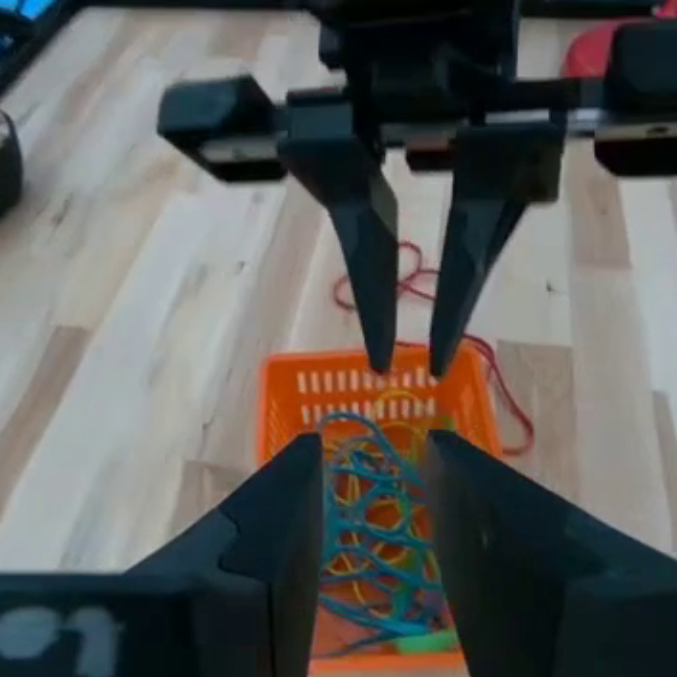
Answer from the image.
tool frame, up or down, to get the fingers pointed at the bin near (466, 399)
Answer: It's down.
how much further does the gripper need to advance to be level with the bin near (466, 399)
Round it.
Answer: The bin near (466, 399) is 0.20 m ahead.
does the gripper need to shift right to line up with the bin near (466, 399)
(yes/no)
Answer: Yes
